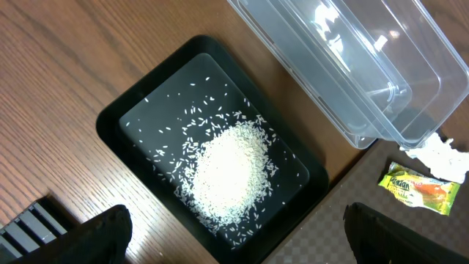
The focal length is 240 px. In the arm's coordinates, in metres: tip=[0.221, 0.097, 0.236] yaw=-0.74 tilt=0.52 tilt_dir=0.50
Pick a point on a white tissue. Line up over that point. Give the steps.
White tissue: at (447, 161)
Going straight down, the gripper lands at: (203, 161)
Offset right in the image ~ 0.391 m
Offset up in the image ~ -0.004 m
Image right, in the arm's axes = (cos(yaw), sin(yaw)) = (cos(-0.74), sin(-0.74)) = (0.738, -0.674)
Image up, in the arm's axes = (-sin(yaw), cos(yaw)) = (0.674, 0.738)
Move = offset right * image right + offset up * image up = 0.391 * (0.738, -0.674) + (-0.004) * (0.674, 0.738) = (0.286, -0.266) m
Goal = tip + move = (0.221, 0.097) + (0.286, -0.266) = (0.507, -0.169) m
Distance to move = sqrt(0.286**2 + (-0.266)**2) = 0.391 m
Lined up to begin with (within 0.02 m)? 0.391 >= 0.02, so no
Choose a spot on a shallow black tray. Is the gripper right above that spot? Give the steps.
Shallow black tray: at (302, 190)
Going straight down, the gripper lands at: (203, 161)
Offset right in the image ~ 0.147 m
Offset up in the image ~ -0.045 m
Image right, in the arm's axes = (cos(yaw), sin(yaw)) = (cos(-0.74), sin(-0.74)) = (0.738, -0.674)
Image up, in the arm's axes = (-sin(yaw), cos(yaw)) = (0.674, 0.738)
Move = offset right * image right + offset up * image up = 0.147 * (0.738, -0.674) + (-0.045) * (0.674, 0.738) = (0.078, -0.132) m
Goal = tip + move = (0.221, 0.097) + (0.078, -0.132) = (0.299, -0.035) m
Distance to move = sqrt(0.078**2 + (-0.132)**2) = 0.153 m
Lined up (within 0.02 m)? 0.153 >= 0.02, so no
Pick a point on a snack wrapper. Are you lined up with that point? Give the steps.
Snack wrapper: at (422, 191)
Going straight down, the gripper lands at: (203, 161)
Offset right in the image ~ 0.348 m
Offset up in the image ~ -0.052 m
Image right, in the arm's axes = (cos(yaw), sin(yaw)) = (cos(-0.74), sin(-0.74)) = (0.738, -0.674)
Image up, in the arm's axes = (-sin(yaw), cos(yaw)) = (0.674, 0.738)
Move = offset right * image right + offset up * image up = 0.348 * (0.738, -0.674) + (-0.052) * (0.674, 0.738) = (0.222, -0.273) m
Goal = tip + move = (0.221, 0.097) + (0.222, -0.273) = (0.443, -0.176) m
Distance to move = sqrt(0.222**2 + (-0.273)**2) = 0.352 m
Lined up (within 0.02 m)? 0.352 >= 0.02, so no
